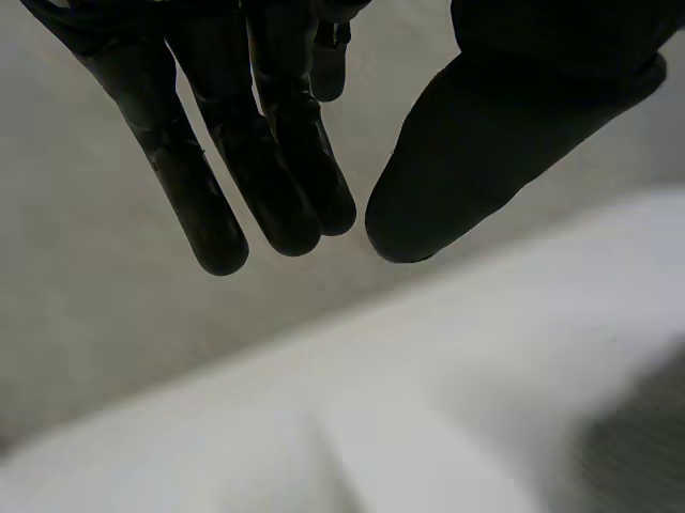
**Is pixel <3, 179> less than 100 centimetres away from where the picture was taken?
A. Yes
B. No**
A

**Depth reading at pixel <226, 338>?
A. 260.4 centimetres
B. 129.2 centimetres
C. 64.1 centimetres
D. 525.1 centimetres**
C

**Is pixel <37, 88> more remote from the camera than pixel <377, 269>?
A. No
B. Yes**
A

